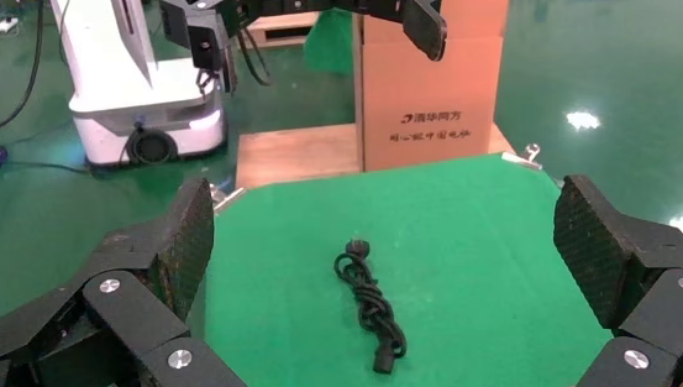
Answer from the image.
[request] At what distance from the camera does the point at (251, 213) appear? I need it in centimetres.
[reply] 89.1 centimetres
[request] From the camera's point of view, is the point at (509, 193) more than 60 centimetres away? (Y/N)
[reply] Y
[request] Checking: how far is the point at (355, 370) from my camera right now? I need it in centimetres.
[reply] 63.4 centimetres
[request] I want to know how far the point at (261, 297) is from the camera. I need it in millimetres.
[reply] 738 millimetres
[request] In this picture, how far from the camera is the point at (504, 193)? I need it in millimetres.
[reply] 889 millimetres
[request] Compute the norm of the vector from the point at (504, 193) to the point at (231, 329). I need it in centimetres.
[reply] 48.5 centimetres
